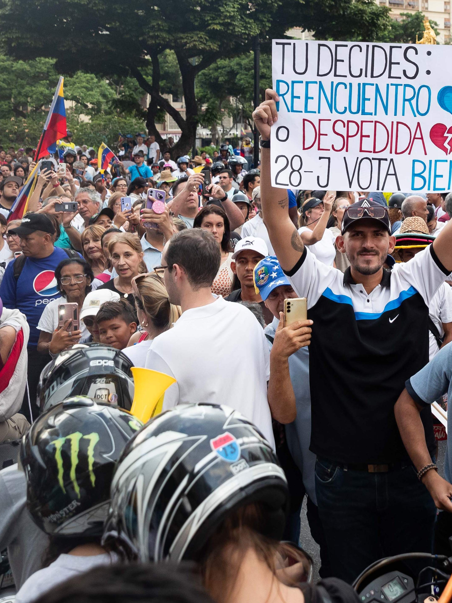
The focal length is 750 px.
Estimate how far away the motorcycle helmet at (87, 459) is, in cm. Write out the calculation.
Endpoints: (95, 400), (45, 533)
Actual size ≈ 32.6 cm
Size in pixels = √((95 − 45)² + (533 − 400)²) = 142 px
Depth = focal length × actual size ÷ size in pixels = 750 × 32.6 ÷ 142 = 172.2 cm
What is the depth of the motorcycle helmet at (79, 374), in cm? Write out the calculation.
Endpoints: (38, 384), (134, 384)
Actual size ≈ 32.0 cm
Size in pixels = 134 − 38 = 96 px
Depth = focal length × actual size ÷ size in pixels = 750 × 32.0 ÷ 96 = 250.0 cm
